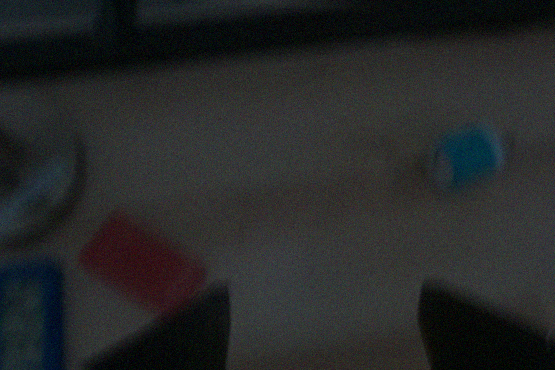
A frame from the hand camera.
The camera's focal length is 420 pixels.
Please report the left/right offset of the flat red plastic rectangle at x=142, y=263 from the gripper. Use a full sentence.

To be in line with the flat red plastic rectangle at x=142, y=263, the fingertips should slide 9.5 centimetres to the left.

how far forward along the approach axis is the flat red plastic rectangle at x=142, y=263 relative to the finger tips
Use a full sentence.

Along the tool axis, the flat red plastic rectangle at x=142, y=263 sits beyond the tool tip by 11.8 centimetres.

